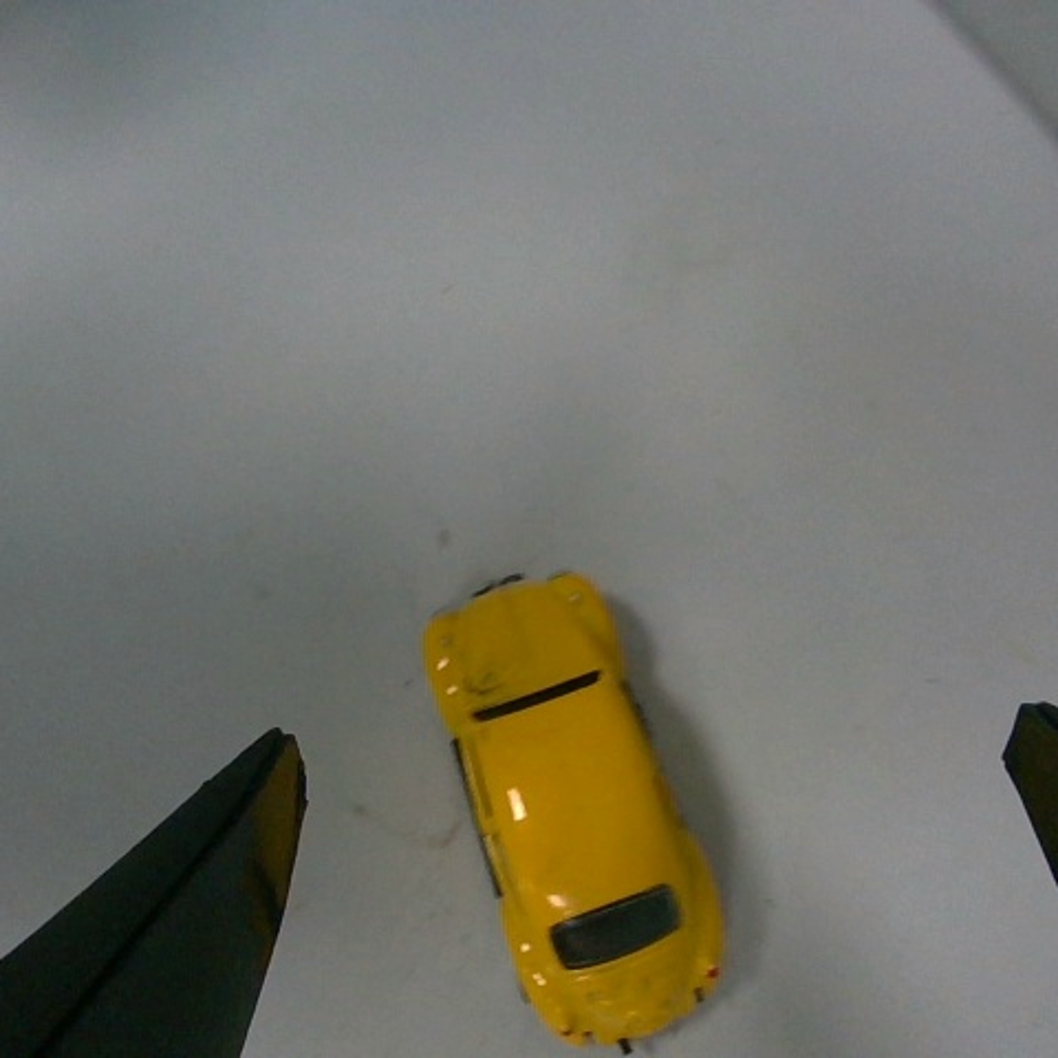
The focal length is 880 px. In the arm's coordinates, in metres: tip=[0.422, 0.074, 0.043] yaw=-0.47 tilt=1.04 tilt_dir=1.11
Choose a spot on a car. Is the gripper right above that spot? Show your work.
Car: at (598, 869)
Where the gripper would land: (589, 864)
Offset right in the picture ≈ 0.002 m
Offset up in the picture ≈ -0.001 m
Picture right, in the arm's axes = (cos(yaw), sin(yaw)) = (cos(-0.47), sin(-0.47)) = (0.892, -0.453)
Picture up, in the arm's axes = (-sin(yaw), cos(yaw)) = (0.453, 0.892)
Move = offset right × picture right + offset up × picture up = 0.002 × (0.892, -0.453) + (-0.001) × (0.453, 0.892) = (0.001, -0.002) m
Target = tip + move = (0.422, 0.074) + (0.001, -0.002) = (0.423, 0.072) m
Length of the move = √(0.001² + (-0.002)²) = 0.002 m
Lined up (within 0.02 m)? 0.002 < 0.02, so yes
